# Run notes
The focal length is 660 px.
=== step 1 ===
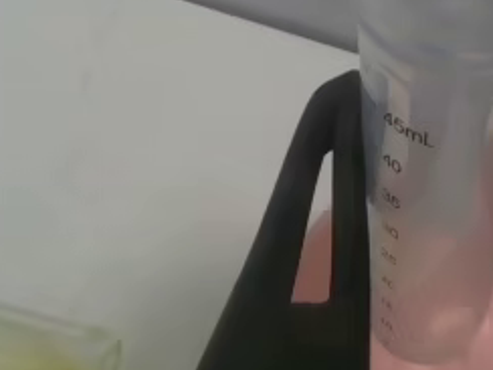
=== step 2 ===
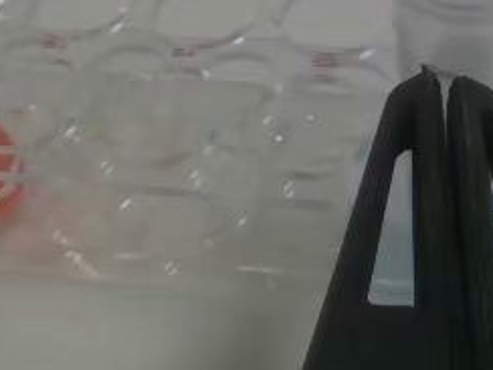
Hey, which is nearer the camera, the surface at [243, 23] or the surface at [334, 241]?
The surface at [334, 241] is closer.
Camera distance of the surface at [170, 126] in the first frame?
About 31.2 centimetres from the camera.
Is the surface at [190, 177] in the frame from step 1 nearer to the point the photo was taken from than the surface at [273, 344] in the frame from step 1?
no
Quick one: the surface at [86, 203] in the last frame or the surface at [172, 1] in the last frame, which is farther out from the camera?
The surface at [172, 1] in the last frame is the more distant one.
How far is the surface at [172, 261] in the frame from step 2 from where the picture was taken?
It's about 22.5 centimetres away.
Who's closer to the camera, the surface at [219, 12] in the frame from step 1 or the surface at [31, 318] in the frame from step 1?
The surface at [31, 318] in the frame from step 1 is closer.
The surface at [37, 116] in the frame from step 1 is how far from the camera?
Looks like 32.4 centimetres.
